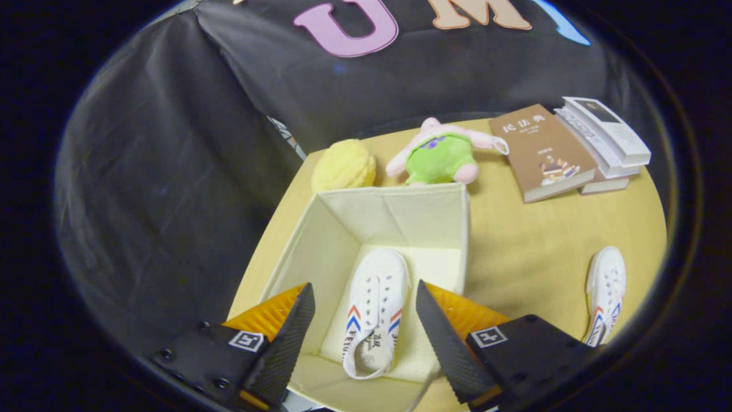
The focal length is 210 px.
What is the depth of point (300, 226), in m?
0.26
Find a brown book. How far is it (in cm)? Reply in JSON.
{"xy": [546, 177], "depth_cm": 26.8}
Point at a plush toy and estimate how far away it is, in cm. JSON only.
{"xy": [345, 167], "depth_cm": 45.4}
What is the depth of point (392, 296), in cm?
24.5
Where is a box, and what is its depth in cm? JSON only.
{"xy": [411, 219], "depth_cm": 27.2}
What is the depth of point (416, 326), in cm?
24.5
